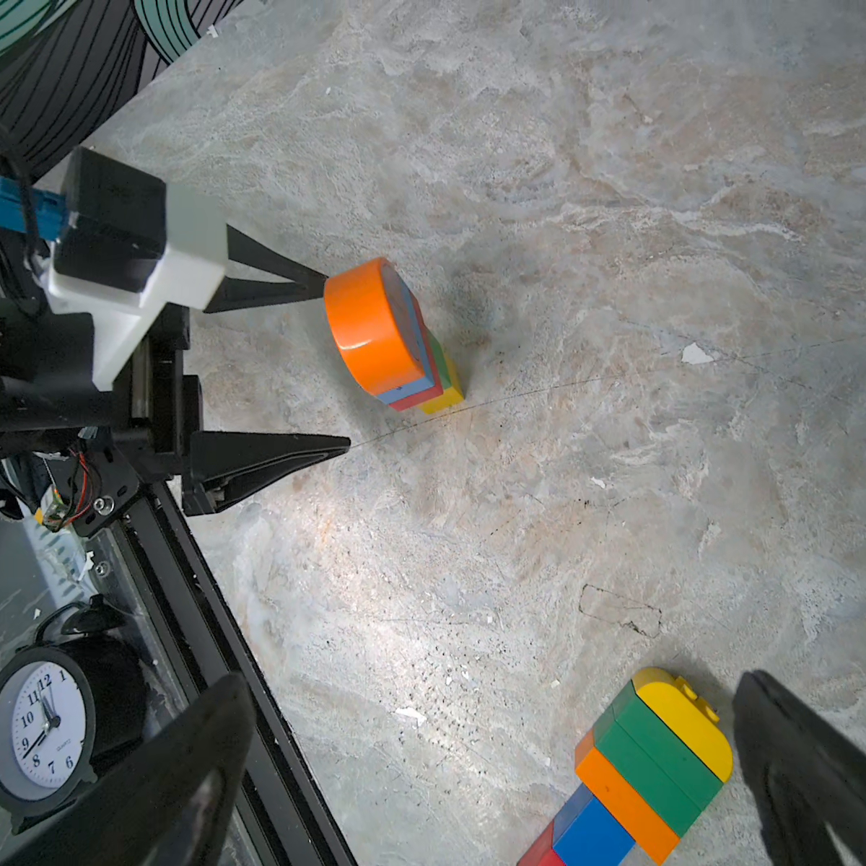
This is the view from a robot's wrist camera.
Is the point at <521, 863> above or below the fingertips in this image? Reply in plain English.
The point at <521, 863> appears below the fingertips in the image.
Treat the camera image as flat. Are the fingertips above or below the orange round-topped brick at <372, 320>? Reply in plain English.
The fingertips appear below the orange round-topped brick at <372, 320> in the camera image.
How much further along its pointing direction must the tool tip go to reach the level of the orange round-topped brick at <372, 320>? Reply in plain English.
In the gripper's forward direction, the gap from the tips to the orange round-topped brick at <372, 320> measures 17.3 centimeters.
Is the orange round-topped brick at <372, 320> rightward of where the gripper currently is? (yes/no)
No
